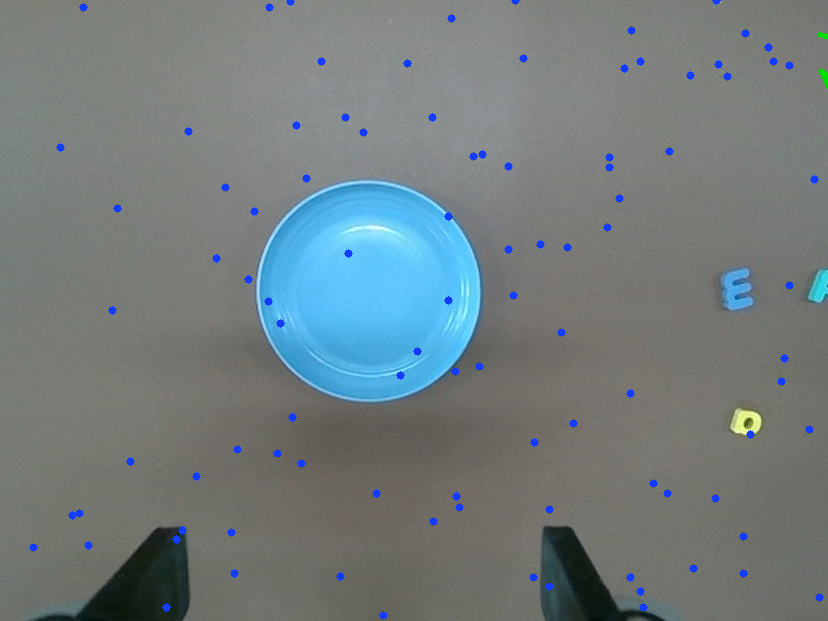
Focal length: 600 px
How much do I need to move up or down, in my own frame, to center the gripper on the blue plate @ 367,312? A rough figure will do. Up 28 mm
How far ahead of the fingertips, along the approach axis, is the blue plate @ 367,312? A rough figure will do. 392 mm
